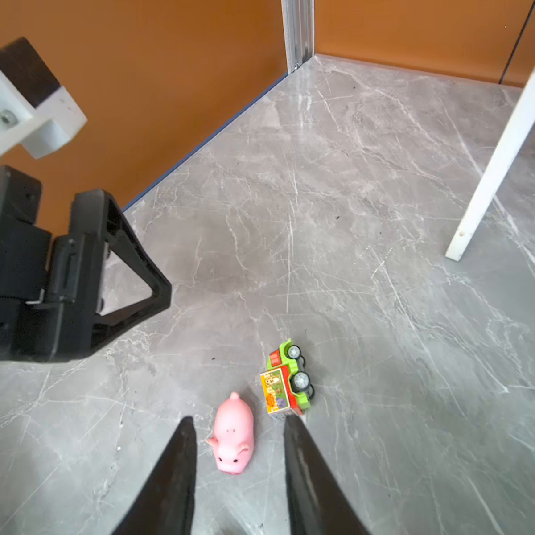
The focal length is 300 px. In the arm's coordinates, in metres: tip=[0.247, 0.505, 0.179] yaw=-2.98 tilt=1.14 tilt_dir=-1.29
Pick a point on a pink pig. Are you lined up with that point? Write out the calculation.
Pink pig: at (233, 444)
Where the gripper would land, going straight down: (290, 471)
Error right in the picture ≈ -0.037 m
Error up in the picture ≈ 0.015 m
Picture right, in the arm's axes = (cos(yaw), sin(yaw)) = (cos(-2.98), sin(-2.98)) = (-0.987, -0.161)
Picture up, in the arm's axes = (-sin(yaw), cos(yaw)) = (0.161, -0.987)
Move = error right × picture right + error up × picture up = -0.037 × (-0.987, -0.161) + 0.015 × (0.161, -0.987) = (0.039, -0.009) m
Goal = tip + move = (0.247, 0.505) + (0.039, -0.009) = (0.286, 0.496) m
Distance to move = √(0.039² + (-0.009)²) = 0.040 m
Lined up (within 0.02 m)? 0.040 ≥ 0.02, so no
